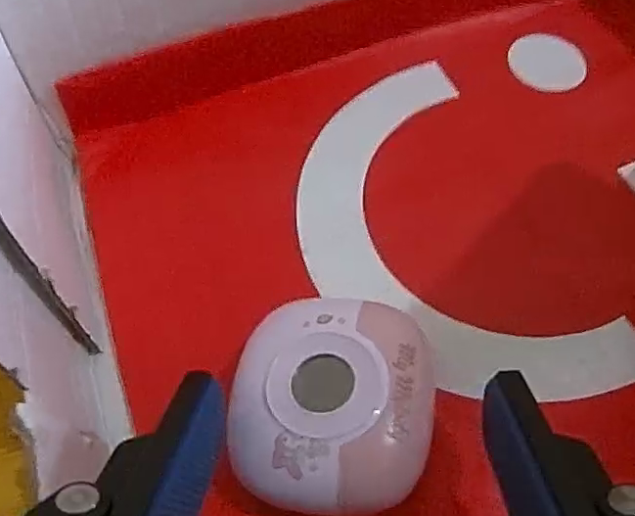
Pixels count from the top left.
Does the spot at pixel column 22, row 25 lie beyond 8cm of the camera?
(A) No (B) Yes
Answer:
B
Is the pink case at column 327, row 418 in front of the spot at pixel column 467, row 4, as seen from the camera?
(A) Yes (B) No
Answer:
A
What's the range from the camera to the spot at pixel column 520, row 133?
(A) 28.3cm (B) 19.2cm
Answer:
B
The spot at pixel column 278, row 325 vs the spot at pixel column 293, row 195: is the first one farther from the camera?
(A) Yes (B) No
Answer:
B
Let me check the distance from the spot at pixel column 478, row 321 to the pink case at column 327, row 418.
(A) 5.6cm (B) 10.6cm (C) 3.0cm
Answer:
A
Tell me the distance from the viewpoint to the spot at pixel column 366, row 296.
(A) 16.6cm (B) 1.7cm (C) 7.8cm (D) 3.6cm
Answer:
A
